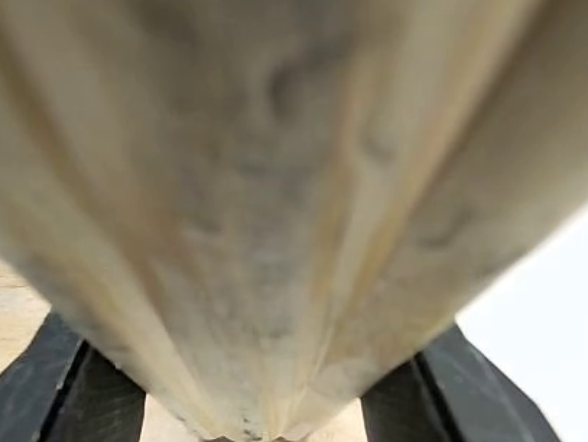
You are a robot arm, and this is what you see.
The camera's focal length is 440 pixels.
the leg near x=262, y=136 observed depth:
3.9 cm
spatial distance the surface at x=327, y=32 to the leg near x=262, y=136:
1.0 cm
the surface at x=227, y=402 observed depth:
7.3 cm
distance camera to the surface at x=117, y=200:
4.3 cm
